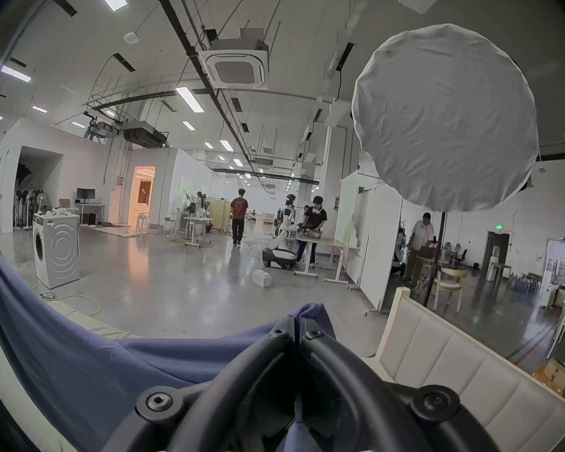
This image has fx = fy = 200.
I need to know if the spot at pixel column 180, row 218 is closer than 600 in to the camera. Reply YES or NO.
YES.

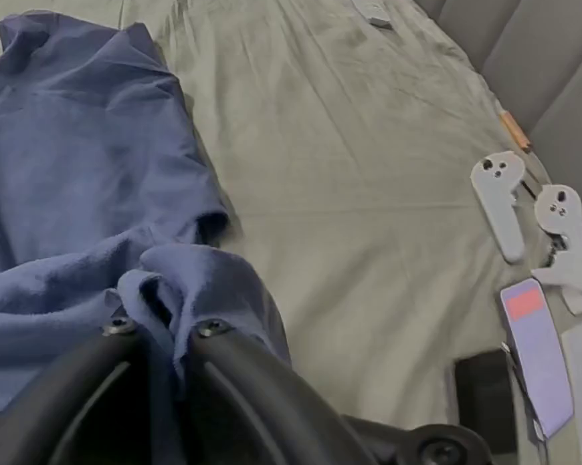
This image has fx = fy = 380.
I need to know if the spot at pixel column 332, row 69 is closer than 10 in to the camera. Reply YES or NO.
NO.

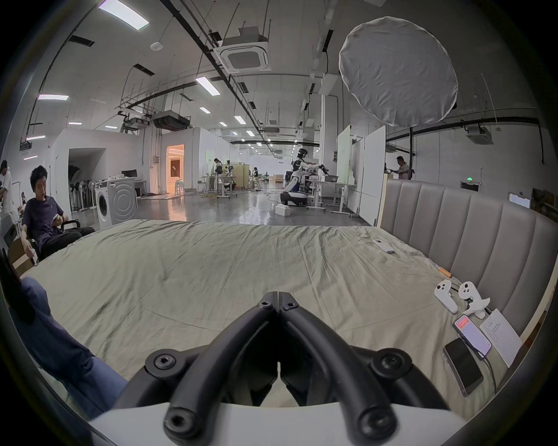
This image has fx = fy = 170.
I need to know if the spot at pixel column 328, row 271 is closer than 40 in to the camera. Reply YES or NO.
YES.

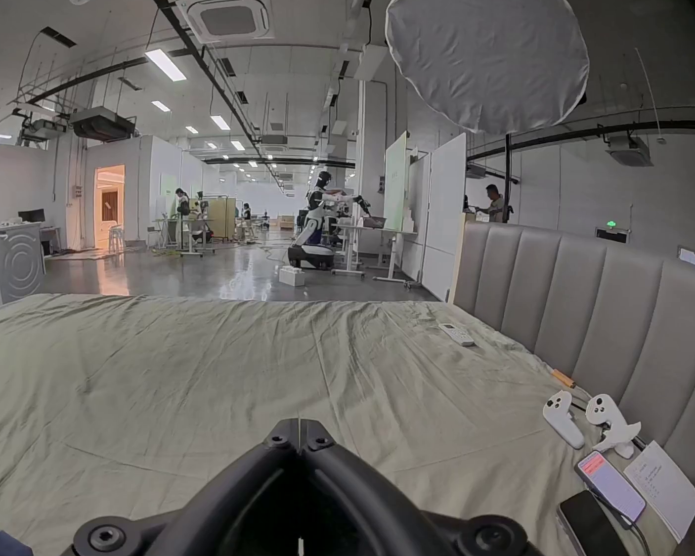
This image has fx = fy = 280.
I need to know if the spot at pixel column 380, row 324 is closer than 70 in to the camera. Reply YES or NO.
YES.

